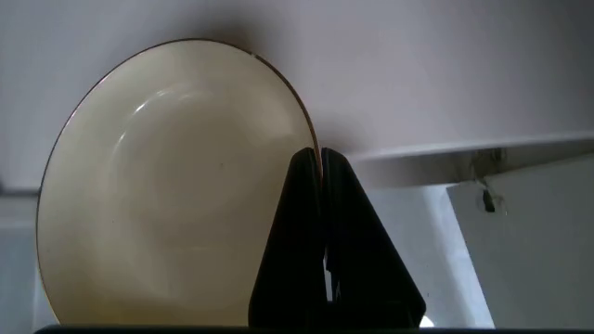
| more distant of pixel (35,73) / pixel (328,78) | pixel (35,73) |
| camera depth of pixel (262,232) | 15.8 cm |
| lens-to-pixel (305,15) distance | 18.0 cm |
| pixel (262,96) camera range | 15.7 cm |
| pixel (140,114) range from camera | 17.7 cm |
| measured distance pixel (328,78) to pixel (35,73) | 20.4 cm |
| pixel (175,198)–pixel (140,114) distance | 5.4 cm |
| pixel (262,96)–pixel (305,15) distance | 6.3 cm |
